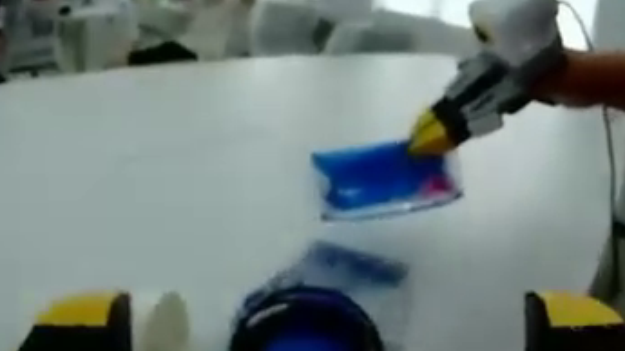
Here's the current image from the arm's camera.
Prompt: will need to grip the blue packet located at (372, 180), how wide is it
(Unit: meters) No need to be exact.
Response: Maybe 0.07 metres.

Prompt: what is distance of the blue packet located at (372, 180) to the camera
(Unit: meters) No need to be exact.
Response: 0.36 metres.

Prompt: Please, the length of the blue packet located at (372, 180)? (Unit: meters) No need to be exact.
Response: I'd put the blue packet located at (372, 180) at 0.13 metres.

